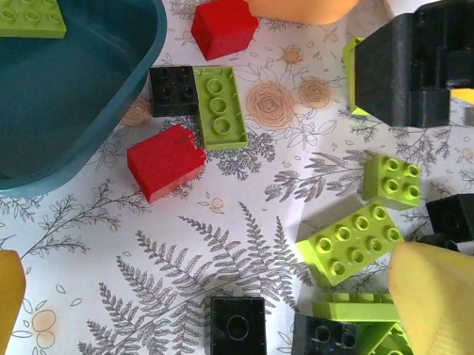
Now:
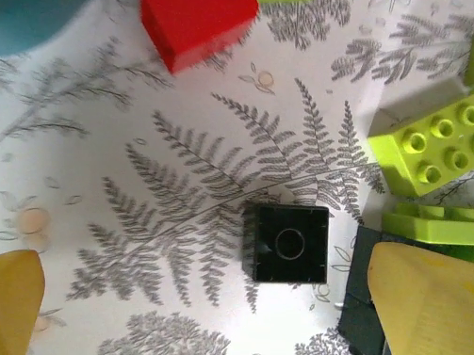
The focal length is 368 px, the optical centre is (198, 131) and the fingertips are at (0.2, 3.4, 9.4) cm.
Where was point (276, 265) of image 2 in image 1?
[228, 345]
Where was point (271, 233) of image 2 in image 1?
[223, 319]
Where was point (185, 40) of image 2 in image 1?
[157, 181]
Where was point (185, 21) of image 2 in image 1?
[157, 169]
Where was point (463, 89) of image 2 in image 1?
[362, 203]
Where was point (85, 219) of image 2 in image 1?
[84, 318]
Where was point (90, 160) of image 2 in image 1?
[89, 270]
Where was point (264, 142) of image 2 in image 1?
[218, 250]
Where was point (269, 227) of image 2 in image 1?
[221, 315]
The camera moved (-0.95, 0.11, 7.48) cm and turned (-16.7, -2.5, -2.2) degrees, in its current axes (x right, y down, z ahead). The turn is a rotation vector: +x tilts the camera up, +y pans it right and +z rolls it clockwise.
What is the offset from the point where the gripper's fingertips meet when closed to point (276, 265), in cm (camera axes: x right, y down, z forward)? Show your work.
Same point in image 1: (228, 345)
Lens distortion: small
With the camera's turn undone = (228, 345) rotated by (16.7, 2.5, 2.2) degrees = (235, 221)
Shift in y = 221 - 265 = -44 px
Pixels from centre = 221 - 131 = 90 px
Depth = (focal length × move down - pixels from centre × move ahead) / shift = (368 × 0.11 - 90 × 7.48) / (-44) = (40.48 - 673.2) / (-44) = -632.72 / (-44) = 14.4 cm
Right of the camera = (x - centre x) × depth / focal length = (276 - 198) × 14.4 / 368 = 3.1 cm
Down from the camera = (y - centre y) × depth / focal length = (265 - 131) × 14.4 / 368 = 5.2 cm
Offset = (right, down, depth) - fingertips = (3.1, 5.2, 14.4) - (0.2, 3.4, 9.4) = (2.9, 1.8, 5.0) cm
Between the fingers? no
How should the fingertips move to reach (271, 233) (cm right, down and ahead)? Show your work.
Same point in image 1: (223, 319)
Lens distortion: small
With the camera's turn undone = (223, 319) rotated by (16.7, 2.5, 2.2) degrees = (231, 200)
Shift in x = 231 - 271 = -40 px
Pixels from centre = 231 - 198 = 33 px
Depth = (focal length × move right - pixels from centre × move ahead) / shift = (368 × (-0.95) - 33 × 7.48) / (-40) = (-349.6 - 246.84) / (-40) = -596.44 / (-40) = 14.9 cm
Right of the camera = (x - centre x) × depth / focal length = (271 - 198) × 14.9 / 368 = 3.0 cm
Down from the camera = (y - centre y) × depth / focal length = (233 - 131) × 14.9 / 368 = 4.1 cm
Offset = (right, down, depth) - fingertips = (3.0, 4.1, 14.9) - (0.2, 3.4, 9.4) = (2.8, 0.7, 5.5) cm
Between the fingers? no
